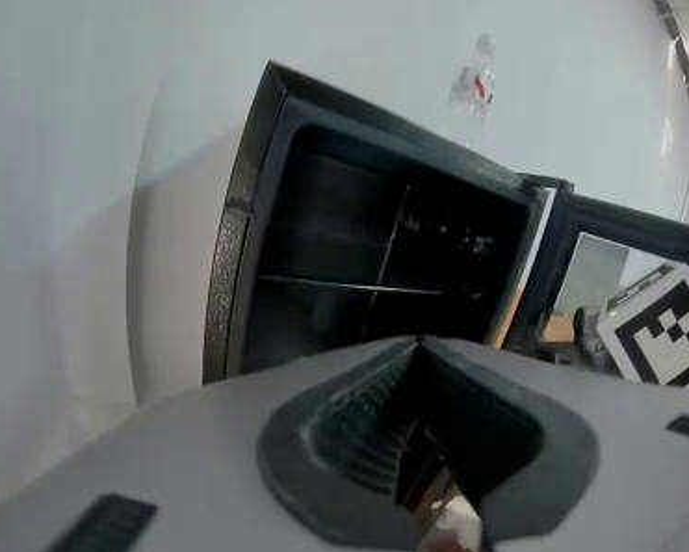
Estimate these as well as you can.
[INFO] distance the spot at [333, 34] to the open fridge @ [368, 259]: 480mm
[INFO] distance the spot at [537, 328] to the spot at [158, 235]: 661mm
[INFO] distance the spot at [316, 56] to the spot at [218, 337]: 514mm
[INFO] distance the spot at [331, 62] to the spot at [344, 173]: 235mm
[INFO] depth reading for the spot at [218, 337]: 254mm
